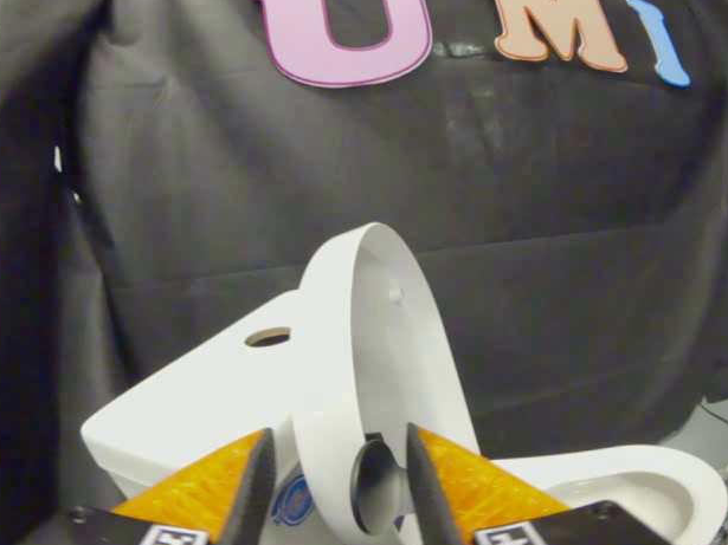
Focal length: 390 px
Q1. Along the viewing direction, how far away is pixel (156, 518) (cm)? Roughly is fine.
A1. 7 cm

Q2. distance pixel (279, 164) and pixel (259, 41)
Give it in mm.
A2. 261 mm

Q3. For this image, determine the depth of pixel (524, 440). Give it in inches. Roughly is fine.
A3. 29 in

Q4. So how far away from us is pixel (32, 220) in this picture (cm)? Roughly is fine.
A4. 40 cm

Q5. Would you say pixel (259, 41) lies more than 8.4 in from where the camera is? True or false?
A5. true

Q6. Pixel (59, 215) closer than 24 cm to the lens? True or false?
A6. false

